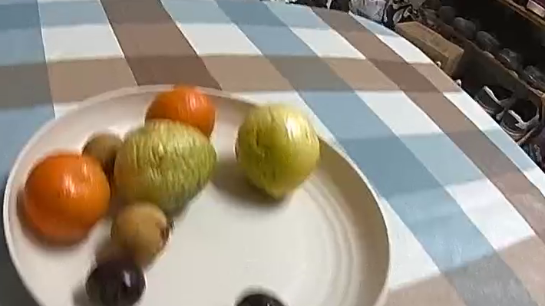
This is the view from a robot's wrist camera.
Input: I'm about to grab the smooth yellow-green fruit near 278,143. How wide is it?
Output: about 47 millimeters
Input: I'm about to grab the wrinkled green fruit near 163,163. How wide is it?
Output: about 46 millimeters
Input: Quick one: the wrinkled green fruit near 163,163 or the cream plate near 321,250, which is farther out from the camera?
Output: the cream plate
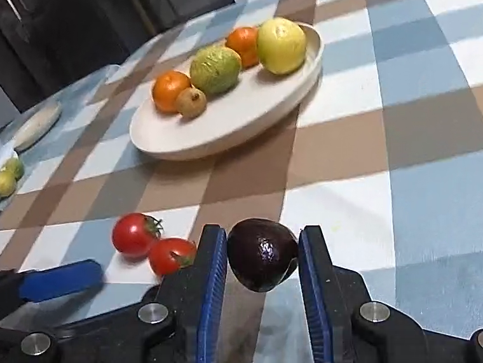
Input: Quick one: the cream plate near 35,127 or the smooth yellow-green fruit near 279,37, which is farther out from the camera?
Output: the cream plate
